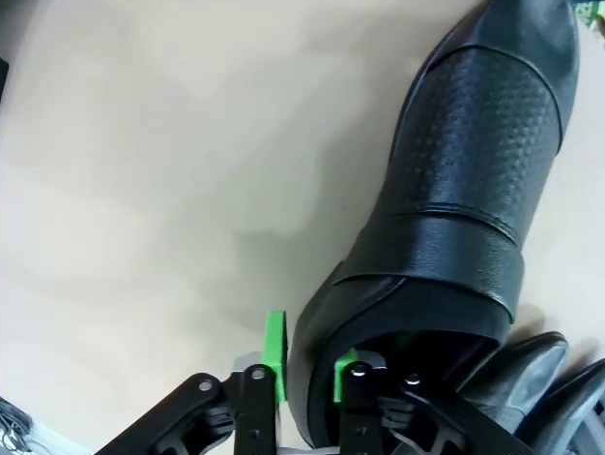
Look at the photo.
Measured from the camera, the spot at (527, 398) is 8.1 inches away.
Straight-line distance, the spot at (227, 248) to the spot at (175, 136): 2.7 inches.
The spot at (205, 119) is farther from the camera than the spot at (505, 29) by 2.1 inches.
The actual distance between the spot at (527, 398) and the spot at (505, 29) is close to 9.7 inches.
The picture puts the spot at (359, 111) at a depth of 6.5 inches.
